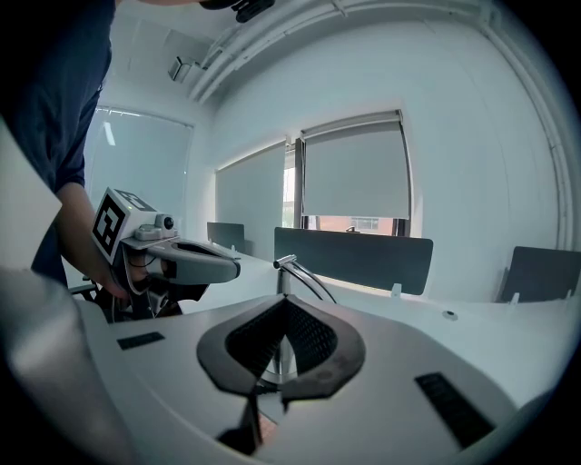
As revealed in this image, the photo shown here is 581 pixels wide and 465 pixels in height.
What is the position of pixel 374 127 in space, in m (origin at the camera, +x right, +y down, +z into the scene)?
(0.547, -0.659, 0.682)

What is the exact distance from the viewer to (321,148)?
2.963 ft

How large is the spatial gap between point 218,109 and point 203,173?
107.9 centimetres

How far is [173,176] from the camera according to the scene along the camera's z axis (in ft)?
4.504

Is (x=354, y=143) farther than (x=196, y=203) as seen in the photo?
No

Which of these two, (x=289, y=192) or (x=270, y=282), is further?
(x=289, y=192)

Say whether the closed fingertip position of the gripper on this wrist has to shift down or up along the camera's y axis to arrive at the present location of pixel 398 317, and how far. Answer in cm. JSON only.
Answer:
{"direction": "down", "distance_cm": 24.6}

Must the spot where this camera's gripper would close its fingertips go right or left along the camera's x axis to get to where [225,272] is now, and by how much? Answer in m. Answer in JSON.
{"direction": "left", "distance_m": 0.058}

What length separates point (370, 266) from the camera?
1.771ft

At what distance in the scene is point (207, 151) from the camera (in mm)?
1631

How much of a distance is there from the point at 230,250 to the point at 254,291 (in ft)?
2.539

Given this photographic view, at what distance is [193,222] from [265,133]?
4.740 feet

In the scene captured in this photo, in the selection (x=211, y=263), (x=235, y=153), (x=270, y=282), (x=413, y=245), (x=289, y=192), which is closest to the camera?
(x=211, y=263)

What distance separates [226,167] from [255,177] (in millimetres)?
651

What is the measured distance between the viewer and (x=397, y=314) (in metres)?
0.361

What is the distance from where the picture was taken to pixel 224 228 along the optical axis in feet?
4.108

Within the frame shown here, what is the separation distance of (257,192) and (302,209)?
0.492 meters

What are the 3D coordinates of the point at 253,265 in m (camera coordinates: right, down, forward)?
(-0.234, 0.235, 0.861)

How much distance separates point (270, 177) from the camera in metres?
1.137

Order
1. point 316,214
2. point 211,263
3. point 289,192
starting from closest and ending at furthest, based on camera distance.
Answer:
point 211,263 → point 316,214 → point 289,192

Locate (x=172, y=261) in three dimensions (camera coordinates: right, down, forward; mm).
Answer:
(-107, 29, 101)

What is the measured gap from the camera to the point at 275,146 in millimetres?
1100

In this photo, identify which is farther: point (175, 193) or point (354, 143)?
point (175, 193)

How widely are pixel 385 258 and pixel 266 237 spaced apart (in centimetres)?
91.6

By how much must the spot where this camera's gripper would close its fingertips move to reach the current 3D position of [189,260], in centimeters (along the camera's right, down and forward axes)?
(-8.6, -2.5, 0.3)

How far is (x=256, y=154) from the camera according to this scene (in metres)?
1.242

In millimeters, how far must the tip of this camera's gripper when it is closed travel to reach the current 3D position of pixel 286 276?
108
